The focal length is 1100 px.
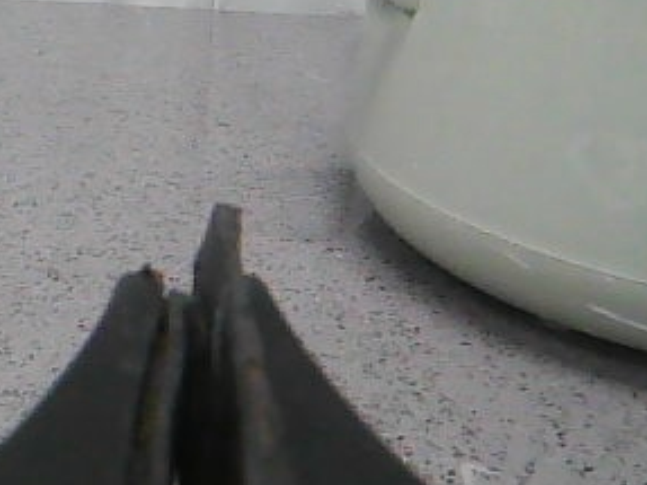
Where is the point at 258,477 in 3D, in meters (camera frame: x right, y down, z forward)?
(-0.005, 0.017, 0.082)

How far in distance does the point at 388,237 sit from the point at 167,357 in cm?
32.4

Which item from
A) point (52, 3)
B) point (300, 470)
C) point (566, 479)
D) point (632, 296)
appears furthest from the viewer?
point (52, 3)

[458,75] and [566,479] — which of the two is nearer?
[566,479]

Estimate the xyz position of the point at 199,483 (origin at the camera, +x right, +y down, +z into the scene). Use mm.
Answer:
(-12, 23, 109)

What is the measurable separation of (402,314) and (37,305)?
0.390 ft

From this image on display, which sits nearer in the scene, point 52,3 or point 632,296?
point 632,296

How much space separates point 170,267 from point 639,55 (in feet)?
0.557

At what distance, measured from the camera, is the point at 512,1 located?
0.326m

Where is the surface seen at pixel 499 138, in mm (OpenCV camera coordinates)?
(53, -31, 339)

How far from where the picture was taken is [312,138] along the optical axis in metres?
0.533

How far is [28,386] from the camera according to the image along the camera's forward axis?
12.16 inches

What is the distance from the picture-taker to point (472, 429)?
317mm

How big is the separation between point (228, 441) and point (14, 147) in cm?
40.9

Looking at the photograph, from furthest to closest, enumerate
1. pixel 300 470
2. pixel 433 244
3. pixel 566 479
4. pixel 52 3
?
1. pixel 52 3
2. pixel 433 244
3. pixel 566 479
4. pixel 300 470

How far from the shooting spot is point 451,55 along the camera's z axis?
1.136ft

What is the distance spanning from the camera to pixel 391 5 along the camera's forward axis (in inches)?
14.60

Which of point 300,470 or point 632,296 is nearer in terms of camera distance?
point 300,470

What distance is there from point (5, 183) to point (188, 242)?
8.9 cm

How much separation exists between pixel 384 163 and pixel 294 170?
109 mm

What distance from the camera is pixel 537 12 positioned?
321 mm

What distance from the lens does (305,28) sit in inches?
29.29

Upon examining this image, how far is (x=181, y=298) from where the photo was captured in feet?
0.410
